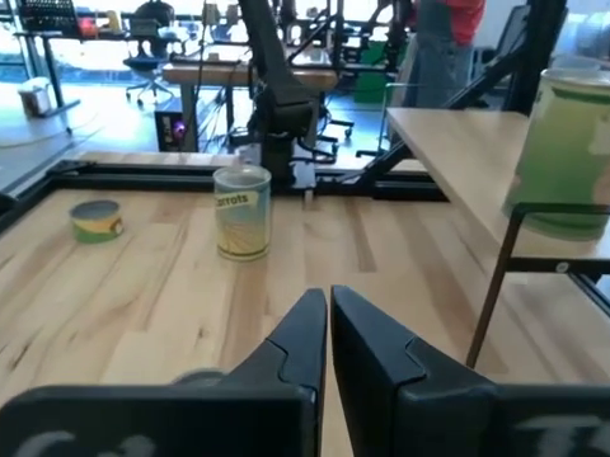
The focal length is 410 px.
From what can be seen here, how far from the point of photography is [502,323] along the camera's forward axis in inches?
16.74

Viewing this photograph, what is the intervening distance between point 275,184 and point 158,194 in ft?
0.61

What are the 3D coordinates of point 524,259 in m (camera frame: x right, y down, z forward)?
(0.134, 0.019, 0.257)

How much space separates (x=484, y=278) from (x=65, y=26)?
13.694ft

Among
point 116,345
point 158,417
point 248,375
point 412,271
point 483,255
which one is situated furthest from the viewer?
point 483,255

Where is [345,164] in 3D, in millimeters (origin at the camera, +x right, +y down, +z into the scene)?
(71, -115, 746)

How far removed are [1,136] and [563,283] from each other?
4.16 metres

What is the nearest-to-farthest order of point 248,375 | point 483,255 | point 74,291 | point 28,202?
point 248,375, point 74,291, point 483,255, point 28,202

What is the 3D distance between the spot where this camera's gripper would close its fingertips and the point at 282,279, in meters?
0.36

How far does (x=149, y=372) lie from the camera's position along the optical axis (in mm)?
343

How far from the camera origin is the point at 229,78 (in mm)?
1781

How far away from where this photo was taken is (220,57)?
6.262ft

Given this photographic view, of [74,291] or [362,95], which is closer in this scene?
[74,291]

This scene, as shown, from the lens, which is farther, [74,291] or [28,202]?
[28,202]

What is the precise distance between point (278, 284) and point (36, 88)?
413.5cm

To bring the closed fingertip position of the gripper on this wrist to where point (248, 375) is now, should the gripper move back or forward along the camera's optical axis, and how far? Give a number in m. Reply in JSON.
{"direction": "back", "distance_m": 0.049}

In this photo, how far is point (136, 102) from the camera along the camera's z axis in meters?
4.08

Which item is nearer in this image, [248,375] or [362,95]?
[248,375]

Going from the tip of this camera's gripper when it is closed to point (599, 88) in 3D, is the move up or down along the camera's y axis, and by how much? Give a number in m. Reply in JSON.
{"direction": "up", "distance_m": 0.100}

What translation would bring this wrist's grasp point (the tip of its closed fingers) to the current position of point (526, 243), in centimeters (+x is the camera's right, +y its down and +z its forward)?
(13.4, -1.1, 15.5)

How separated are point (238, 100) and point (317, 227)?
2774 millimetres

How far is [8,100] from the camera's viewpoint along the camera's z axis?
162.20 inches

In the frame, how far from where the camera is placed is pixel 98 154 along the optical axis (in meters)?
0.79

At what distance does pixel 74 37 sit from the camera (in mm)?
3516

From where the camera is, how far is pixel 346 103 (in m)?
3.99

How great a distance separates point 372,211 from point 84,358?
1.427ft

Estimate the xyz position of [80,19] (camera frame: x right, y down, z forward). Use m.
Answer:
(-1.939, -1.807, 3.464)
